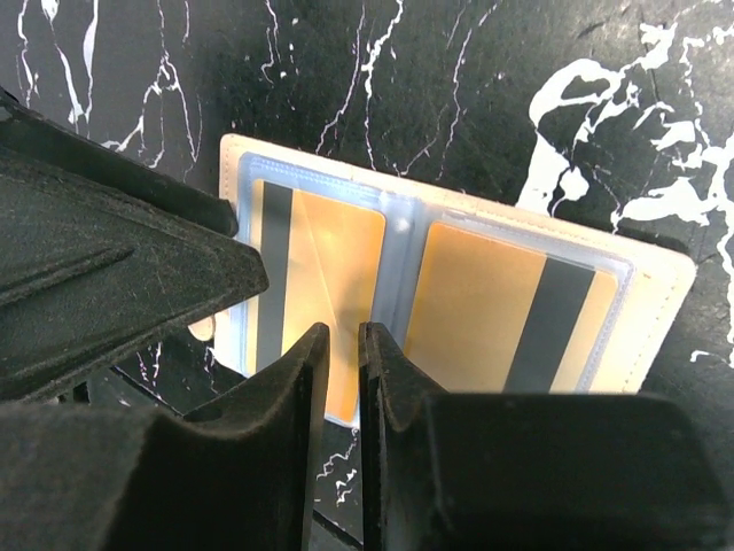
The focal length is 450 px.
<question>Roughly how far is the spot at pixel (320, 340) from the spot at pixel (489, 421) in the actual scene in centimetres? Tell me briefly.</question>
<answer>approx 9.4cm</answer>
<question>Let me know the depth of the spot at pixel (142, 107). Answer in centimetres. Tell me briefly.</question>
<answer>I'd say 18.8cm.</answer>
<question>Distance from camera to the spot at pixel (492, 346) minus distance to the spot at pixel (298, 433): what is it in centimetres? Tell me briefly.</question>
<answer>Roughly 6.9cm.</answer>
<question>What is the depth value of the spot at pixel (489, 421) in centimetres? Tell me briefly.</question>
<answer>The spot at pixel (489, 421) sits about 3.3cm away.</answer>
<question>Could you estimate how far the spot at pixel (320, 340) is from the camera in centimetres? Tell me briefly.</question>
<answer>Close to 12.4cm.</answer>
<question>What's the range from the camera to the spot at pixel (438, 30) in centimetres? Tell me briefly.</question>
<answer>Around 12.6cm.</answer>
